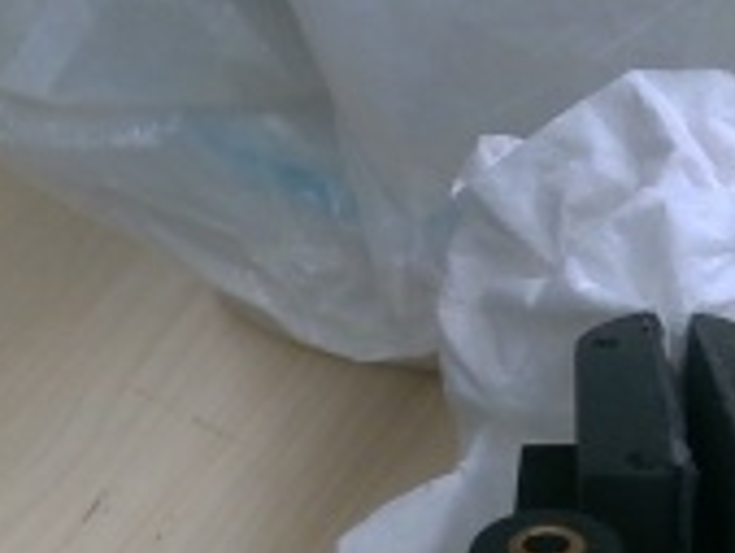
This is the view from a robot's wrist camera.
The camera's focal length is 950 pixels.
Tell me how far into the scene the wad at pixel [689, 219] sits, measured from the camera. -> 11.8 centimetres
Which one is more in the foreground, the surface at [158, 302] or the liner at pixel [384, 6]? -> the liner at pixel [384, 6]
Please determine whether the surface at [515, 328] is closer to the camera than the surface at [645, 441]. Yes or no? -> no
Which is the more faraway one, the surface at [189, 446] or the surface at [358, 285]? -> the surface at [189, 446]
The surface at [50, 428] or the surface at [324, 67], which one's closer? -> the surface at [324, 67]
